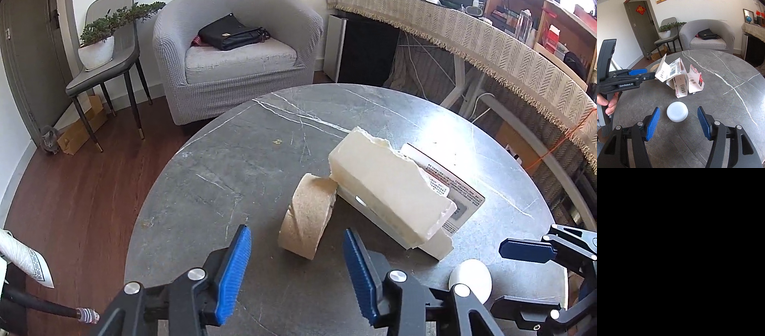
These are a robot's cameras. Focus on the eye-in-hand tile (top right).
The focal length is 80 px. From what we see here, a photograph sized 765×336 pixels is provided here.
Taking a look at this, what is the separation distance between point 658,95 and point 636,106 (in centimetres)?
6.8

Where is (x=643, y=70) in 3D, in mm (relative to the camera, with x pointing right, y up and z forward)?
(-115, 42, 223)

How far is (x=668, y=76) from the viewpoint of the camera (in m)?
0.175

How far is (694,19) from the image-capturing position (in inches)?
43.01

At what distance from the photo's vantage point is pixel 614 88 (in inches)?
4.08

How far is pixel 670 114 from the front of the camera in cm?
12.4

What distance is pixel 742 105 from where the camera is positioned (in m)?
0.119

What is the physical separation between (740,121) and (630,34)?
2.526 metres

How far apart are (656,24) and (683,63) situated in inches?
68.86

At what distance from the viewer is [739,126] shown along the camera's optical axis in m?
0.061

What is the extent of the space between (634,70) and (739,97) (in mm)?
277

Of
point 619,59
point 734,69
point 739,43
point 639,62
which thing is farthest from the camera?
point 639,62

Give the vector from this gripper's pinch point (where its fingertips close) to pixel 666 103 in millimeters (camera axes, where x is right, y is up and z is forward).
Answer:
(-29, -1, 39)

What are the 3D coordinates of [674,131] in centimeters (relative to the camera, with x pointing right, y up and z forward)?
(-1.1, -8.2, 12.0)

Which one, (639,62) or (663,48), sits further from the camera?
(639,62)

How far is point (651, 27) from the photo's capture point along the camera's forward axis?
203.0 cm

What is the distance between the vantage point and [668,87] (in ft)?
0.658

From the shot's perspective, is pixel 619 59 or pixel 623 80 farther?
pixel 619 59

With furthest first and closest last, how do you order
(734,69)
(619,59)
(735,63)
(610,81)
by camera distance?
(619,59) > (735,63) > (734,69) > (610,81)

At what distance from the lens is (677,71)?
16.4 cm

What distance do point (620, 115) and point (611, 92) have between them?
4.31 inches

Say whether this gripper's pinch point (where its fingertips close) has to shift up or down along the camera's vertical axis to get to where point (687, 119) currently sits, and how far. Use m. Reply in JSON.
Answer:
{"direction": "down", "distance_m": 0.022}

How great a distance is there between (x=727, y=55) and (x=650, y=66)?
0.322m

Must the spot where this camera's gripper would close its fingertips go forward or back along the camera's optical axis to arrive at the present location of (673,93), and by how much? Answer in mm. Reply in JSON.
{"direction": "forward", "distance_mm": 55}

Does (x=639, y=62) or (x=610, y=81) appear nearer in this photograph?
(x=610, y=81)

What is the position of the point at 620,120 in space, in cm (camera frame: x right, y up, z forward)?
(-16.3, -9.7, 15.1)

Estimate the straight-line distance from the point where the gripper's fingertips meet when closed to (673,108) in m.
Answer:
0.011
